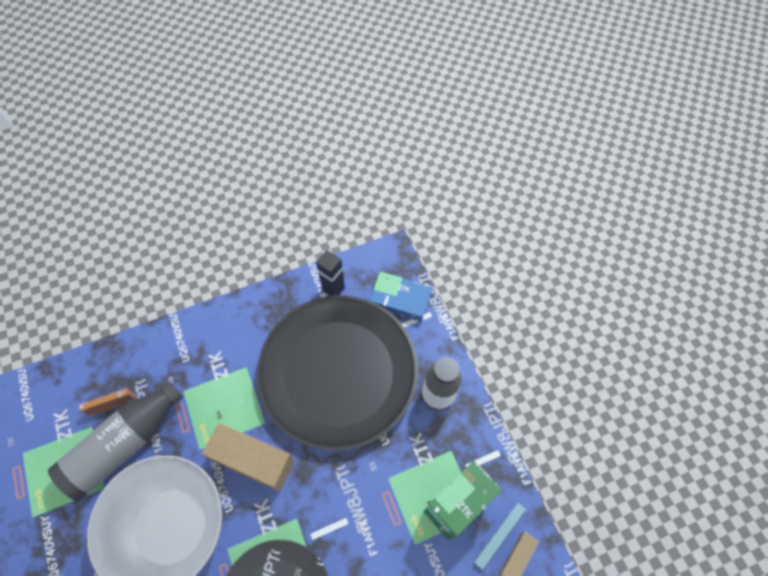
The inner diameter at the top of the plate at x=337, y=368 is 212mm.
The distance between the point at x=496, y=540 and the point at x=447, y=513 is 118mm.
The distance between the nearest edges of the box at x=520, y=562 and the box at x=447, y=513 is 55mm.
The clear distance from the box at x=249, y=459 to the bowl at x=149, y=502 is 14mm.
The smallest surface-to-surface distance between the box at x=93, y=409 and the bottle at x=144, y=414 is 11mm.
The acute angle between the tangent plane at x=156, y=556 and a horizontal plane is 1 degree.
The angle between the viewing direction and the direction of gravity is 26 degrees.
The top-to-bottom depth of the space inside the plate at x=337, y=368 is 20mm.
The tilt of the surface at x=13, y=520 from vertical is 90 degrees.
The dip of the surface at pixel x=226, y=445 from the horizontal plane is 0 degrees.
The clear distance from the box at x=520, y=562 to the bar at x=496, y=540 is 13mm.
